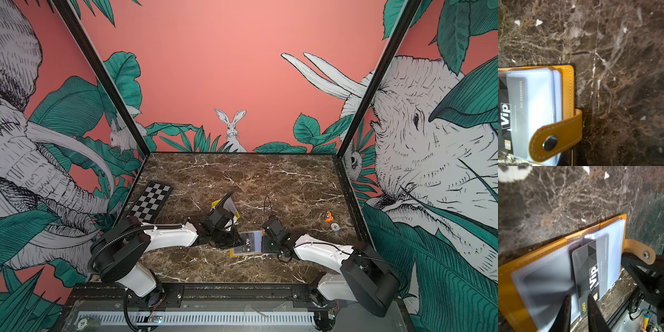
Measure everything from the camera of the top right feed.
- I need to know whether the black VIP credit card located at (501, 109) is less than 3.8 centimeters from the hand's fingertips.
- No.
